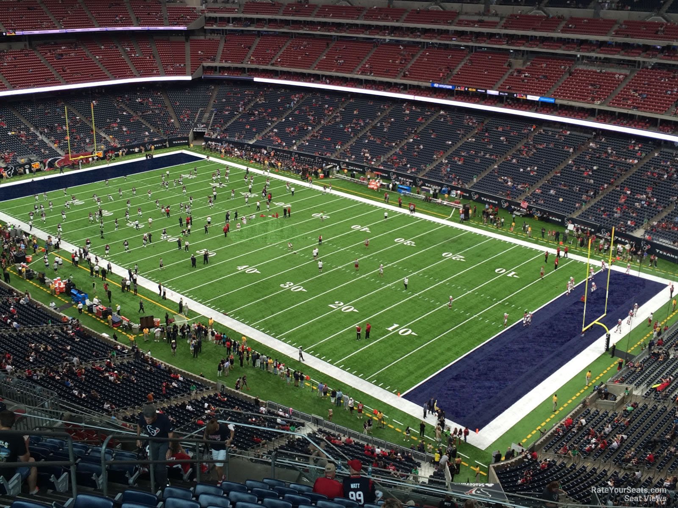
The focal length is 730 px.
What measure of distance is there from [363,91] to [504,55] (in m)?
14.2

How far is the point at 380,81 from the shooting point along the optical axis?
74.2m

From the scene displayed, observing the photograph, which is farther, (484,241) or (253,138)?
(253,138)

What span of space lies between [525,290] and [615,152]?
20.3 meters

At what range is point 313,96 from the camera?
7900 cm

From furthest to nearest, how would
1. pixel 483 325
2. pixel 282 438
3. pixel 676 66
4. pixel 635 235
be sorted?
pixel 676 66, pixel 635 235, pixel 483 325, pixel 282 438

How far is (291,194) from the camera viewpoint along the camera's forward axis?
61281 mm

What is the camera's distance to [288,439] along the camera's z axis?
2677 cm

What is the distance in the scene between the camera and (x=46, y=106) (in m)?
72.9

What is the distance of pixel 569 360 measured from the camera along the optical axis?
36688mm

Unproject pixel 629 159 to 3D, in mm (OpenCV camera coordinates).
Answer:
(22528, -7323, 56781)

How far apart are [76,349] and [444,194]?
3576cm

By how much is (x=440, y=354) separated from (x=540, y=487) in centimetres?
1237

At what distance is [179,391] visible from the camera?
101 ft

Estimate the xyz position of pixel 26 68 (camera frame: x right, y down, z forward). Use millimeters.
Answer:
(-30858, -18306, 72188)

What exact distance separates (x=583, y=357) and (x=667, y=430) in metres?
8.73

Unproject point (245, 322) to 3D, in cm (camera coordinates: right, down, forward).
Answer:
(-510, 374, 3994)

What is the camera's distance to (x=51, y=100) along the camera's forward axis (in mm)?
74000

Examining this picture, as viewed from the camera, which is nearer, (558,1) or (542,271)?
(542,271)

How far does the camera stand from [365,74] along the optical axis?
74.9m

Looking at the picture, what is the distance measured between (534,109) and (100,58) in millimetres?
45877

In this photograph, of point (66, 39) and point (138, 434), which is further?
point (66, 39)

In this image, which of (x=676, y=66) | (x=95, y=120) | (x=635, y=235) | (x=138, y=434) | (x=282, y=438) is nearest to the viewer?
(x=138, y=434)
